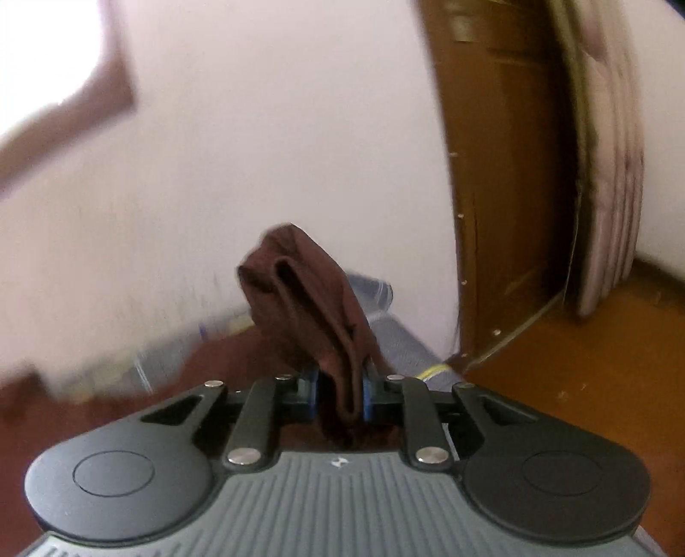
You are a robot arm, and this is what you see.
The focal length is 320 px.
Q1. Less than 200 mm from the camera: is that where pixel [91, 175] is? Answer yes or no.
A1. No.

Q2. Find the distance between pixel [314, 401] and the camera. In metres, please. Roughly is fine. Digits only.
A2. 0.09

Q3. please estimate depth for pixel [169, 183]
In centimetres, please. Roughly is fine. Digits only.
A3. 42

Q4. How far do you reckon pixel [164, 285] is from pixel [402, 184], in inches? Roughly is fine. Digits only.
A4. 19

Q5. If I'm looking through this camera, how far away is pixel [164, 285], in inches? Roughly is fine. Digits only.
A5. 18

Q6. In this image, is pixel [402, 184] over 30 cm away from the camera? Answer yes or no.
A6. Yes.

